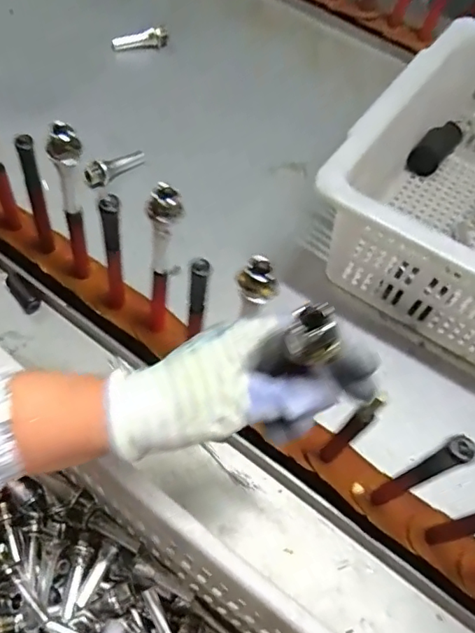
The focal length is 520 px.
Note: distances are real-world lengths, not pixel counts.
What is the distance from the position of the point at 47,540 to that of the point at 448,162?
0.709 meters

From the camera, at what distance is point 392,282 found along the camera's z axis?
0.592 metres

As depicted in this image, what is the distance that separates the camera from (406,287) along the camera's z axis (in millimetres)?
586

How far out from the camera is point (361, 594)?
0.438 m

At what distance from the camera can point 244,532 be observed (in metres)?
0.444

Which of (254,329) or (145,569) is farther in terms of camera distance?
(145,569)

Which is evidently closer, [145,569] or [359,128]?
[145,569]

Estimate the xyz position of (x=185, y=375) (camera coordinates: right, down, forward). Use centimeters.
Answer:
(-2.9, 3.4, 28.1)

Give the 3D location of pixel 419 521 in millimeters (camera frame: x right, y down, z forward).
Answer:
(158, 184, 463)

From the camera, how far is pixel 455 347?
60.6 centimetres

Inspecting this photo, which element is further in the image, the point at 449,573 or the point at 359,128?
the point at 359,128

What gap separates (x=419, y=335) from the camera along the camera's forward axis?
0.617 meters

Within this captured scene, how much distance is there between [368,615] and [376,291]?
338 millimetres

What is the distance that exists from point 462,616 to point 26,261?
54.3cm

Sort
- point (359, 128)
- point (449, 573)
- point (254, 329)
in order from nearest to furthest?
point (254, 329)
point (449, 573)
point (359, 128)

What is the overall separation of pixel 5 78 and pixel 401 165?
0.569 metres

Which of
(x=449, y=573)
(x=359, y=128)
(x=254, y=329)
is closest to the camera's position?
(x=254, y=329)

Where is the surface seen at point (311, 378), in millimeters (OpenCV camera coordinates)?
(40, 37, 297)

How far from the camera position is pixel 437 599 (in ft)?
1.475

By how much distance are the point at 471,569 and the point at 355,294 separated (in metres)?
0.310

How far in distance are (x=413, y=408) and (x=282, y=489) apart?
0.580 feet

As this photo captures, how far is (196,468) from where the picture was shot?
466mm

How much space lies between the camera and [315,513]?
0.470 m
